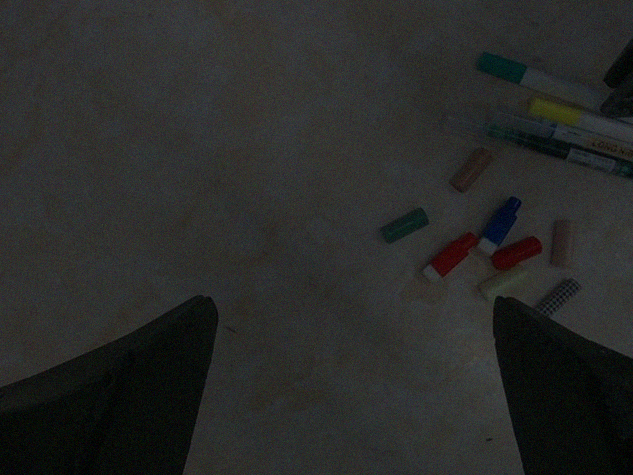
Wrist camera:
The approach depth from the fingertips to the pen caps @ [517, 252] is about 11.6 cm.
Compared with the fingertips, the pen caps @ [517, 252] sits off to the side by 10.5 cm to the right.
